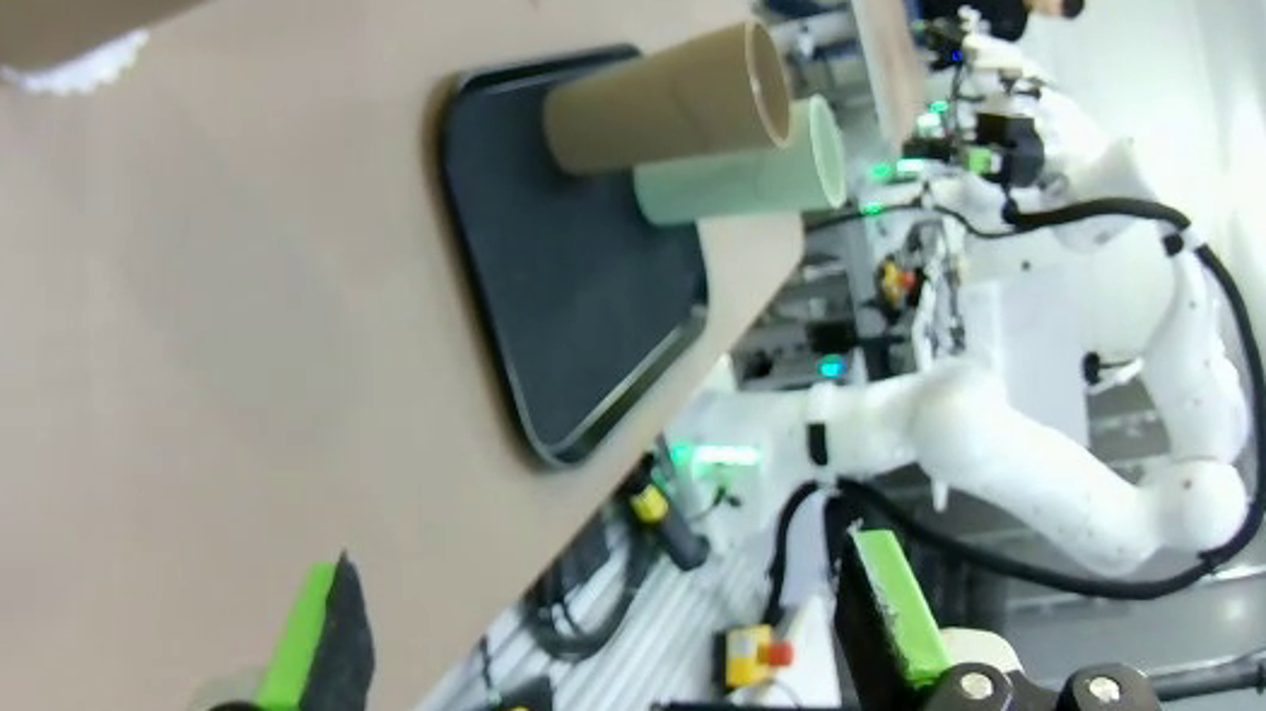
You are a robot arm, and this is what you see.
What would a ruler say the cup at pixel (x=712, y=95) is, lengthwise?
17.3 cm

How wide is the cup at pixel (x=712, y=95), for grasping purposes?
6.8 cm

